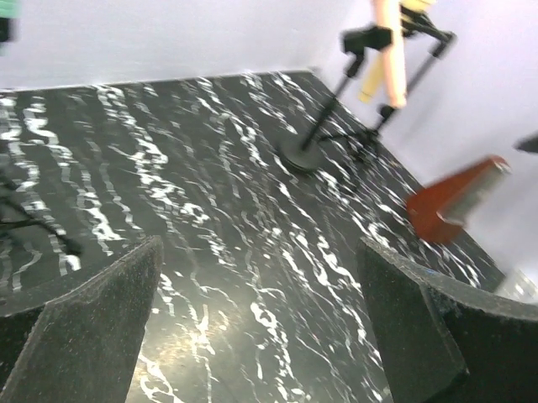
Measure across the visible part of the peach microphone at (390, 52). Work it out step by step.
True size: about 3.5 cm
Endpoints: (382, 54), (404, 51)
Size in the image = sqrt((404 - 382)^2 + (54 - 51)^2) = 22 px
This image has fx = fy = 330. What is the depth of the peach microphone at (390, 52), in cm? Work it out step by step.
Distance = focal length * true size / size in the image = 330 * 3.5 / 22 = 52.5 cm
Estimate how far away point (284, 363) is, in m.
0.439
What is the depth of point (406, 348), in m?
0.099
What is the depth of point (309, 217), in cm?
61.7
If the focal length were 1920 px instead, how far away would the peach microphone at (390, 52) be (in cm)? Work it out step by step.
Distance = focal length * true size / size in the image = 1920 * 3.5 / 22 = 305.5 cm
